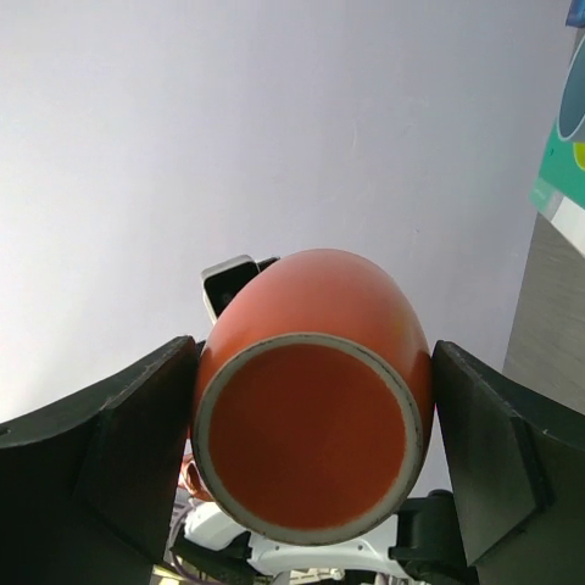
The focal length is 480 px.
- the orange handled mug at (315, 396) real width: 5.6 cm.
- the orange handled mug at (315, 396) length: 7.8 cm.
